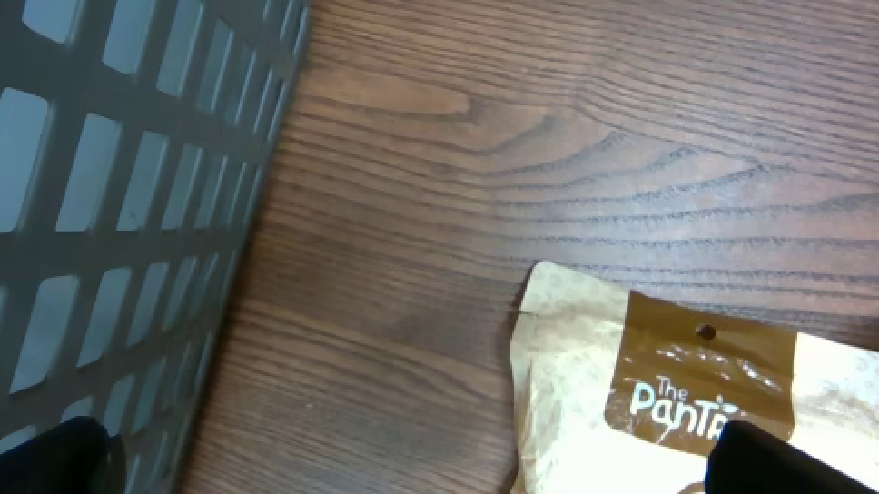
If this photo were rotated 90 degrees counterclockwise, would the grey plastic basket at (57, 59) end up nearer the bottom or top?
Answer:
bottom
Would the test x < width / 2 evaluate to true for the grey plastic basket at (57, 59)?
Answer:
yes
Suppose the picture is rotated 180 degrees. Which side of the gripper would the packet at (638, 371) then be on, left or right?
Answer:
left
